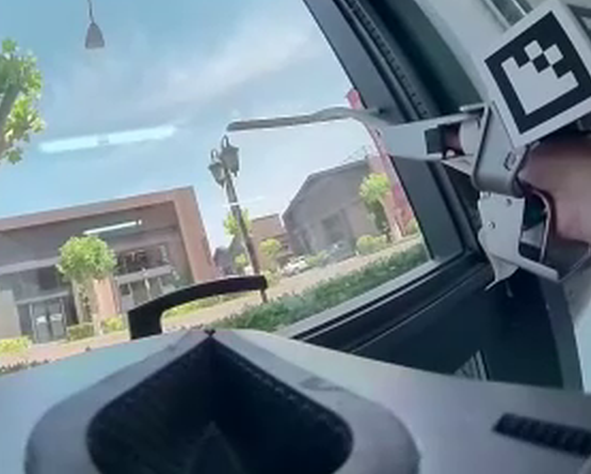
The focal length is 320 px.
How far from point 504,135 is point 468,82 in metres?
0.33

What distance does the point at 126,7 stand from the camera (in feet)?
1.18

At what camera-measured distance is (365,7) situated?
0.43 metres

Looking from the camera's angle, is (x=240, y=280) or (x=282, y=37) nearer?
(x=240, y=280)

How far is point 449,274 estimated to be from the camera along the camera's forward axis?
1.245 feet

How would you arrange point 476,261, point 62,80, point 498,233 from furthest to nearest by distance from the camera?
point 476,261, point 62,80, point 498,233

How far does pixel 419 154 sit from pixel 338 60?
0.32 metres

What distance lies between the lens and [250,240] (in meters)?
0.39

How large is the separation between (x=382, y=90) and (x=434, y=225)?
0.20 m

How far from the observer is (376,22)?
1.410ft

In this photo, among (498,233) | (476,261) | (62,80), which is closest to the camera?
(498,233)

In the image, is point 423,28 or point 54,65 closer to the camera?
point 54,65

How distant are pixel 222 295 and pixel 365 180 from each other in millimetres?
291

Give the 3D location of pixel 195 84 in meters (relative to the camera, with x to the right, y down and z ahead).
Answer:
(-0.130, -0.208, 0.390)

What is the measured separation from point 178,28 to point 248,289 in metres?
0.39

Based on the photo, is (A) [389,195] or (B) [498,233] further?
(A) [389,195]

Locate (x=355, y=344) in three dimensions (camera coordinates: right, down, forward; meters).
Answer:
(0.053, 0.093, 0.288)

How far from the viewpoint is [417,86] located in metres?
0.42

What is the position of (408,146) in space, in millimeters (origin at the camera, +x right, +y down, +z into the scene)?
(98, -73, 270)

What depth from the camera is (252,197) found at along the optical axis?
0.40 metres

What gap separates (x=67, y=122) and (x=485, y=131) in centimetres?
41.3

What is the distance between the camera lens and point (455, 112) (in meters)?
0.42

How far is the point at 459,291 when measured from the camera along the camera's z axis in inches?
14.22
